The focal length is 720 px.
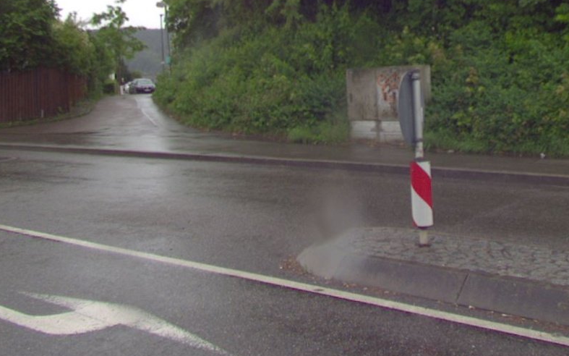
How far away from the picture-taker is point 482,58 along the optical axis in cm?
1448

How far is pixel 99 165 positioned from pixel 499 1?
936 centimetres

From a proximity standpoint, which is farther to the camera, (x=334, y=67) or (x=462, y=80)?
(x=334, y=67)

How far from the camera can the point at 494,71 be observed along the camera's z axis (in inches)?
555

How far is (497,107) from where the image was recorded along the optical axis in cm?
1337

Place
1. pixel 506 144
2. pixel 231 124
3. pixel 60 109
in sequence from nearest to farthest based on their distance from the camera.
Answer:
pixel 506 144, pixel 231 124, pixel 60 109

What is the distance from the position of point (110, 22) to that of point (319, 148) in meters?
34.5

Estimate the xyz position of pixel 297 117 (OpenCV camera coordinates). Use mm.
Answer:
(319, -1338, 16430)

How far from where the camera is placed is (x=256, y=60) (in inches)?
808

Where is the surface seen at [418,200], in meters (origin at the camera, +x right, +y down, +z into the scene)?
(2.73, 0.42, 14.76)

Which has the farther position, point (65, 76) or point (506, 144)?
point (65, 76)

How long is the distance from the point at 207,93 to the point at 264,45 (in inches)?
86.9

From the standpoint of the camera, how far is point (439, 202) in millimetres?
14325

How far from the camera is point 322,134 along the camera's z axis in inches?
623

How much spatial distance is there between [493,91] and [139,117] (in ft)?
47.3

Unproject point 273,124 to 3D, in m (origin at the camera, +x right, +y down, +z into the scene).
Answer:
(-0.24, -1.21, 16.89)

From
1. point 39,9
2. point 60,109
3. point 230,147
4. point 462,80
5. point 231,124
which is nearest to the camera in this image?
point 462,80

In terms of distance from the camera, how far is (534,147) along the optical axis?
12930 millimetres

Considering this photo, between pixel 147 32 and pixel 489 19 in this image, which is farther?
pixel 147 32

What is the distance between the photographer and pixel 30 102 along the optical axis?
23612 millimetres

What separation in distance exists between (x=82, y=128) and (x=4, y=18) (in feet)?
13.8

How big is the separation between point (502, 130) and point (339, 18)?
5606mm

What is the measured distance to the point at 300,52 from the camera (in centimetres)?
1777
